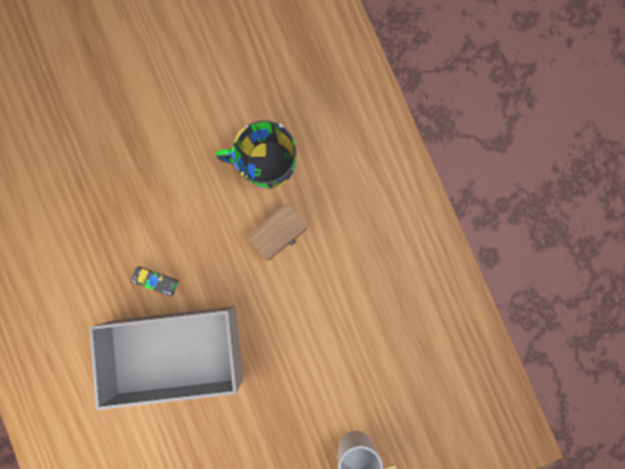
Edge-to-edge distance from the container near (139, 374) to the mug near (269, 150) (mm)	176 millimeters
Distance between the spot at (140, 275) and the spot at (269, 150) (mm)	263 millimeters
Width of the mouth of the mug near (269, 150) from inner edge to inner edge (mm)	81 millimeters
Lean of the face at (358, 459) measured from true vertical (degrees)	90°
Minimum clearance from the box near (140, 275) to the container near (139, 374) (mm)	26 millimeters
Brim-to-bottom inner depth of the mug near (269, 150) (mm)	73 millimeters
